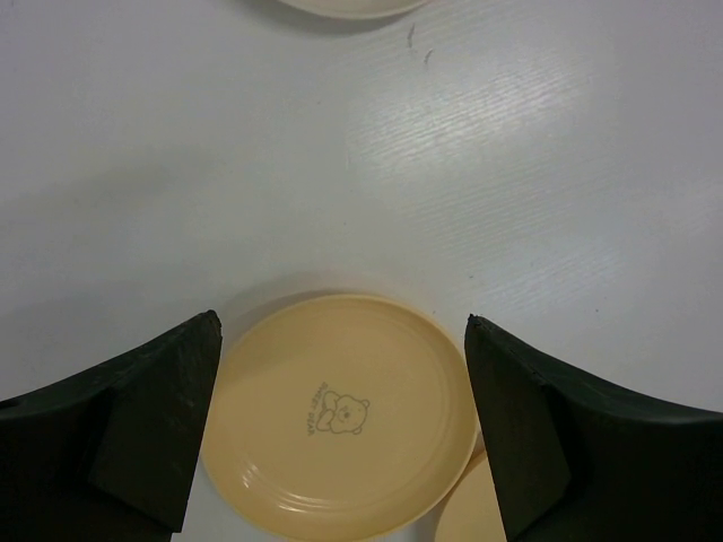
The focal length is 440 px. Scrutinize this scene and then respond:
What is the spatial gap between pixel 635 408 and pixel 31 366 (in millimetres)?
346

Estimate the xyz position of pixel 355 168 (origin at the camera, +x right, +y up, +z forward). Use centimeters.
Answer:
(-0.7, 6.8, 29.4)

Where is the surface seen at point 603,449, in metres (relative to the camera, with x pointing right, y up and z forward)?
(0.036, -0.027, 0.065)

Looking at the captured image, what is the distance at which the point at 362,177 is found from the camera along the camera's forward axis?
296 millimetres

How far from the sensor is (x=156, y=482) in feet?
0.330

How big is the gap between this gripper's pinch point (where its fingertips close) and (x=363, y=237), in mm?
161

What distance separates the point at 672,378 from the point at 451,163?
27.0cm

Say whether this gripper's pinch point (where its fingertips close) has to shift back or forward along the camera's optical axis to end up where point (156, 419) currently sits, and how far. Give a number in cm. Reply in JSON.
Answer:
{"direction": "back", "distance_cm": 4.8}

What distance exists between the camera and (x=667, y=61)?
0.308 m

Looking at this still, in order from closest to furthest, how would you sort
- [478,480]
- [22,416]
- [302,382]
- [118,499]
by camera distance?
[22,416] < [118,499] < [302,382] < [478,480]

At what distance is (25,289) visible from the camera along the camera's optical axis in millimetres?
279

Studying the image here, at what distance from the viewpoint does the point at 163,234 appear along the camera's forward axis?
284 mm

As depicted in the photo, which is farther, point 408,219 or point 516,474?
point 408,219

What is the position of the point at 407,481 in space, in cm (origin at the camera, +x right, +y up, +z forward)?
(3.3, -16.5, 34.6)

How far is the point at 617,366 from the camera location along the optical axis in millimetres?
360

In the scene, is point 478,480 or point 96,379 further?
point 478,480

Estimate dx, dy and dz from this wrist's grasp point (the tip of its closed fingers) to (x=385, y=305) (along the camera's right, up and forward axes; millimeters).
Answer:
(20, -5, 154)

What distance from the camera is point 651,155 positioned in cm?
32.3

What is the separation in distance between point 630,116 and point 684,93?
1.70 inches

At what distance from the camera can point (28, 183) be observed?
26.6 cm

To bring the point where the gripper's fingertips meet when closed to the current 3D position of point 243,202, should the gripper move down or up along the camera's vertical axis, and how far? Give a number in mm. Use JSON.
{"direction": "up", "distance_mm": 63}

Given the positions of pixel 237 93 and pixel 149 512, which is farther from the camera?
pixel 237 93

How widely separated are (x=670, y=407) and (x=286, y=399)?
0.276 metres

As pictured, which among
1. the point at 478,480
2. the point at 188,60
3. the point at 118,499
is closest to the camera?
the point at 118,499

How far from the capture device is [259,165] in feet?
0.932

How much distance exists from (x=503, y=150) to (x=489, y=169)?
0.052ft

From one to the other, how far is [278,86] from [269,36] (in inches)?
1.14
